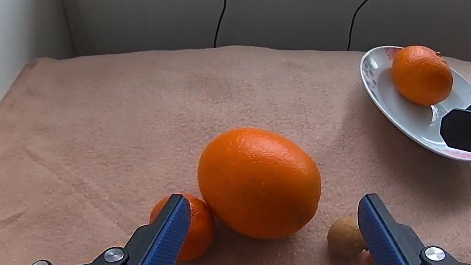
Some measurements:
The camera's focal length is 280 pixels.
Input: How far would I have to move to get from the big orange @ 258,179 to the pink blanket @ 73,161 in a straight line (inches)? Just the number.
Output: 6.3
Input: open gripper how much for the big orange @ 258,179 (inches)? Just the number.
Output: 2.8
Input: I need to know which is nearer the camera, the big orange @ 258,179 or the pink blanket @ 73,161.
Output: big orange
Input: How far is the plate @ 420,122 from me, looking through this camera (inches)? Just the number.
Output: 10.8
